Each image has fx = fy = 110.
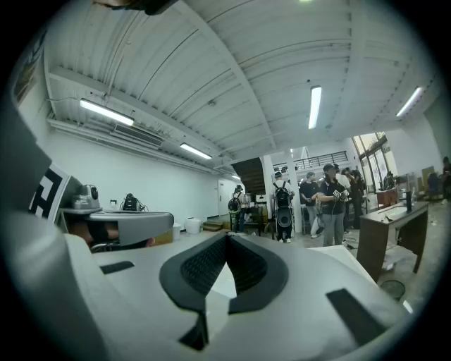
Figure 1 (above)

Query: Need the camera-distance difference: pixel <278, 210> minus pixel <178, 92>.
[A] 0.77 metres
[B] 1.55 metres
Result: [A] 0.77 metres
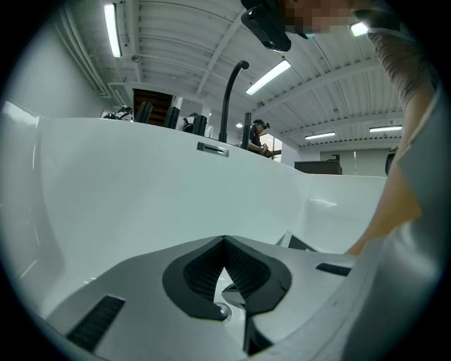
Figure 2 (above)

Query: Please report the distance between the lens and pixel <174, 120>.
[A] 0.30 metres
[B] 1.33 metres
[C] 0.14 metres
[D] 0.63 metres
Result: [A] 0.30 metres
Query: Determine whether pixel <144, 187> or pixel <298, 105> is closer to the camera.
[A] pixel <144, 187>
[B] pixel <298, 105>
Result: [A] pixel <144, 187>
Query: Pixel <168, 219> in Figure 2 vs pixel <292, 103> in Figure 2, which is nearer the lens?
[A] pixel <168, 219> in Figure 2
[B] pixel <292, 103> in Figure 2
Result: [A] pixel <168, 219> in Figure 2
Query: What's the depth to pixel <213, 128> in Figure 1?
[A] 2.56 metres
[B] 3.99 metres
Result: [A] 2.56 metres
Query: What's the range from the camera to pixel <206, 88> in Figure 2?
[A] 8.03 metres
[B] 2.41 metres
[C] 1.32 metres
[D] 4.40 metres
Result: [B] 2.41 metres
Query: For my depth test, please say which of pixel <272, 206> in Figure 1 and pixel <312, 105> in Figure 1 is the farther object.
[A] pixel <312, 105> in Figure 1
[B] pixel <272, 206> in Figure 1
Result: [B] pixel <272, 206> in Figure 1
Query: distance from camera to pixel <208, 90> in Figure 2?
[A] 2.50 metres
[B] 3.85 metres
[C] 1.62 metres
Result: [A] 2.50 metres
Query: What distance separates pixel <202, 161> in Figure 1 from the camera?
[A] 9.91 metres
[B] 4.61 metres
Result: [B] 4.61 metres
